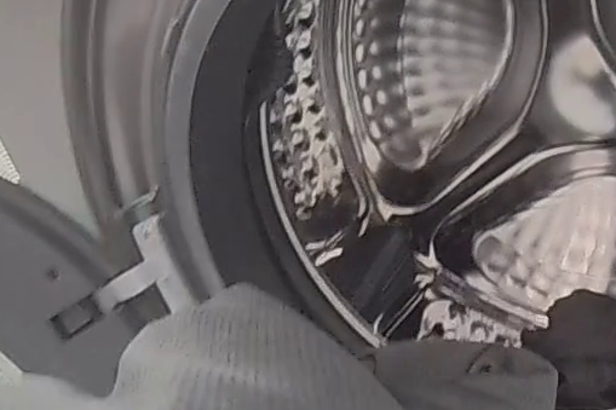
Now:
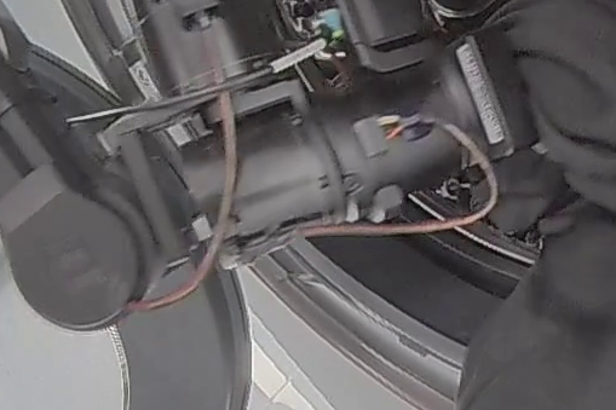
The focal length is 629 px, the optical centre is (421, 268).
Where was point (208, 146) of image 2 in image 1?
moved
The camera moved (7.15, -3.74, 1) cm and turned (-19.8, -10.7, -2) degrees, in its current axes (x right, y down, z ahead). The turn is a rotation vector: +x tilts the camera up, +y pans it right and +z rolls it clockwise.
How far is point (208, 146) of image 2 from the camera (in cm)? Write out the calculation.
In image 1: it moved, so can't triangulate
Depth ≈ 22.1 cm
